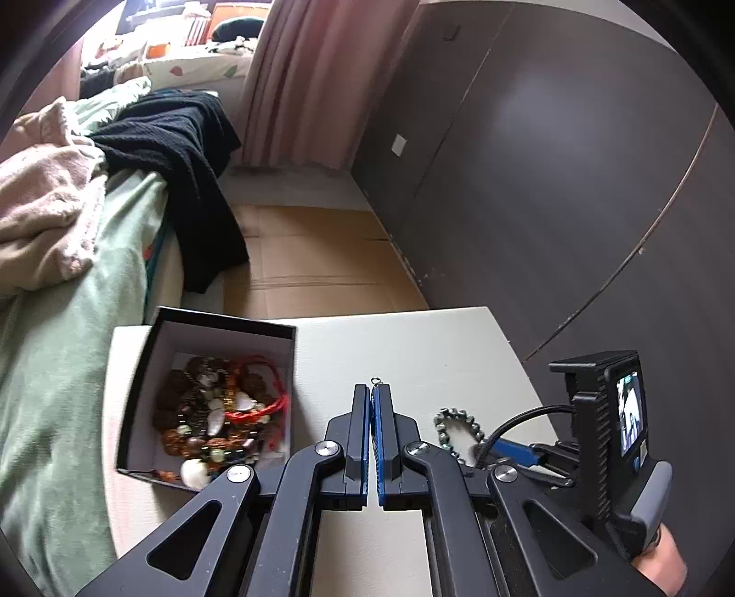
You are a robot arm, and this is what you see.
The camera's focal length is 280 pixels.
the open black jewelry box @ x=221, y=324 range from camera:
17.1cm.
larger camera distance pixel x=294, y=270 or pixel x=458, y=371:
Pixel x=294, y=270.
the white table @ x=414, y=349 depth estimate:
27.9cm.
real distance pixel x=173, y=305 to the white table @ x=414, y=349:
50.5cm.
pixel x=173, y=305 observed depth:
49.0cm.
